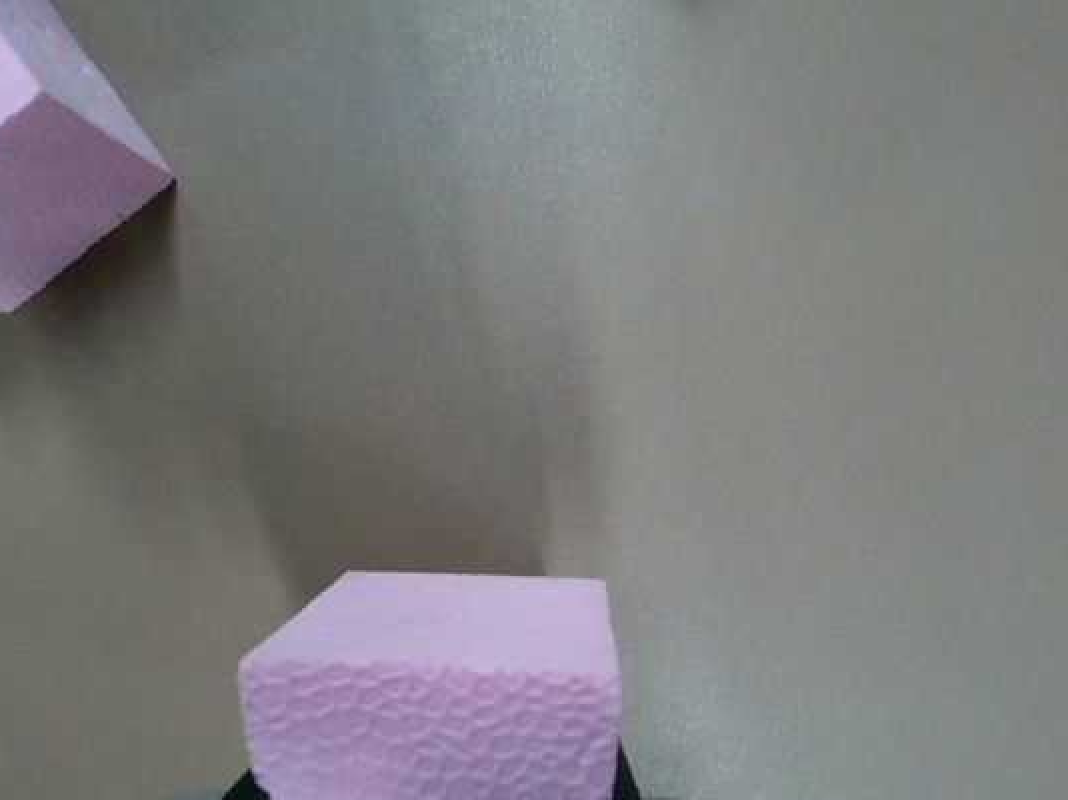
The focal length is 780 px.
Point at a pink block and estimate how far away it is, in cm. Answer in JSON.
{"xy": [435, 711], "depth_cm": 11.5}
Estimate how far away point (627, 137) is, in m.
0.200
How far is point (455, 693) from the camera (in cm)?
11.4
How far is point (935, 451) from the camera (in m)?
0.207
